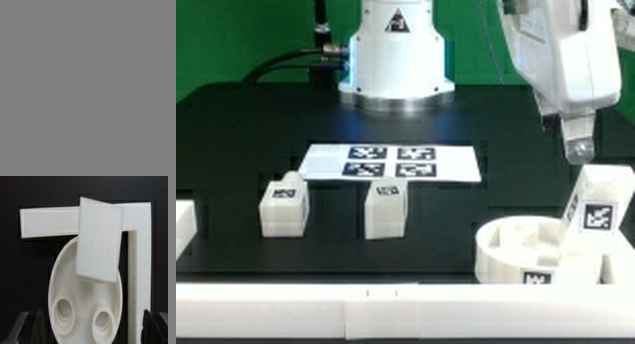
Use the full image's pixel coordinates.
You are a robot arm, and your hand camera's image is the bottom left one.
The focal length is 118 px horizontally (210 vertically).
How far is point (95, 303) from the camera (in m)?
0.185
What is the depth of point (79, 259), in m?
0.096
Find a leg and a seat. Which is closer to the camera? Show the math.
Leg: pixel (99, 240), depth ≈ 9.6 cm
Seat: pixel (135, 221), depth ≈ 15.7 cm
Depths: 9.6 < 15.7
Answer: leg
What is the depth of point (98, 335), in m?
0.176
